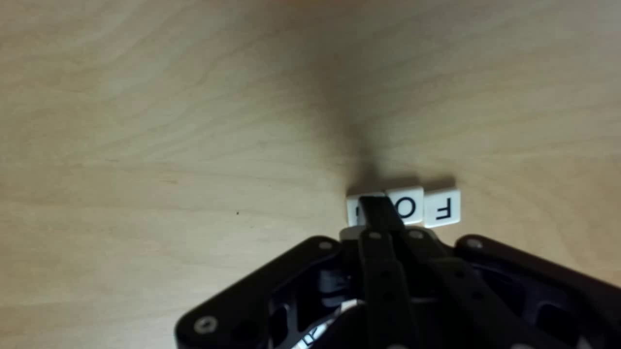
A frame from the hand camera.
The true width of the tile at (443, 200) is 18mm.
From the look of it, the tile at (443, 200) is 173mm from the camera.
